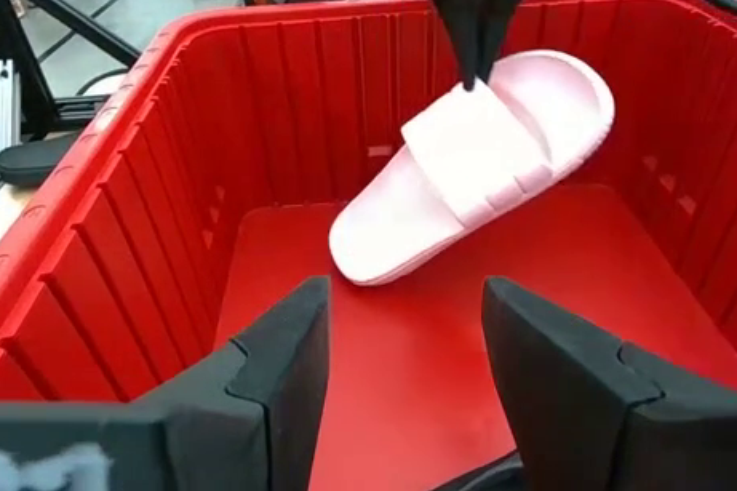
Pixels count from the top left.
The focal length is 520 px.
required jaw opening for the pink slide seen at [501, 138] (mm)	92
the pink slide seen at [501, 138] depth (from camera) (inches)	13
